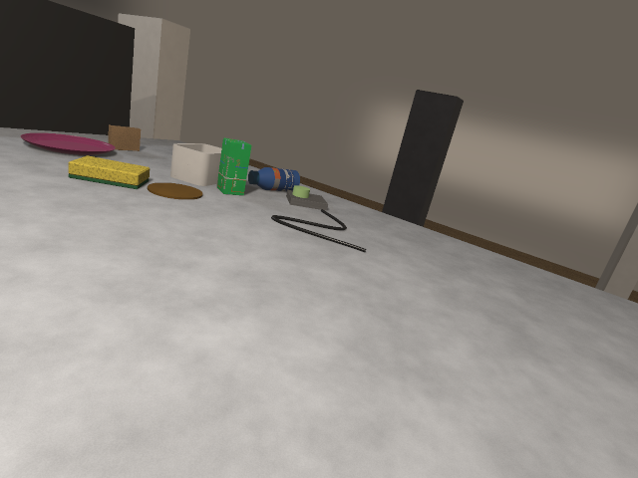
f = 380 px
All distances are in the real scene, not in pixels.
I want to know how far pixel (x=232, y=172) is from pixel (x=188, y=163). approximately 9.8 cm
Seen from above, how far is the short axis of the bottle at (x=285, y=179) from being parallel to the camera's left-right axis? approximately 51°
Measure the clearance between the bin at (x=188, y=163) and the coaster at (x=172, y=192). approximately 3.5 cm
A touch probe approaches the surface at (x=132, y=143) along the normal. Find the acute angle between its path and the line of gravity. approximately 90°
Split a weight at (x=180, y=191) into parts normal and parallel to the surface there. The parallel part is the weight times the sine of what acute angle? approximately 0°
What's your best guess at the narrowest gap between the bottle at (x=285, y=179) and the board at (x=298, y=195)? approximately 2.0 cm
